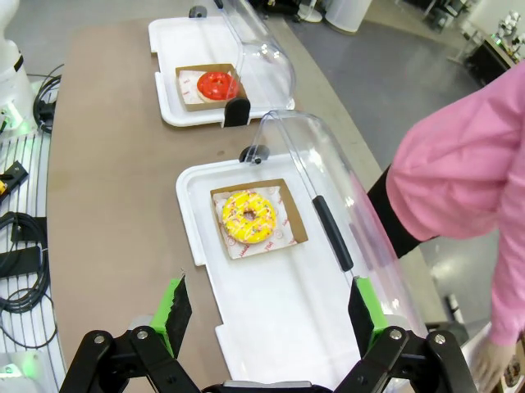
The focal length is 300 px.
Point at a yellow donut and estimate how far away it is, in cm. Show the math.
Location: (248, 214)
Edges: (222, 217), (275, 217)
Span in pixels = 275 - 222 = 53 px
True span ≈ 9.0 cm
Distance from the camera = focal length · true span / span in pixels = 300 · 9.0 / 53 = 50.9 cm
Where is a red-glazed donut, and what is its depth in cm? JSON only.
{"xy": [214, 83], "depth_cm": 63.0}
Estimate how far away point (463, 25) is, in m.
4.235
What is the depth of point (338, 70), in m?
2.454
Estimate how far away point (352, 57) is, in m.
2.641
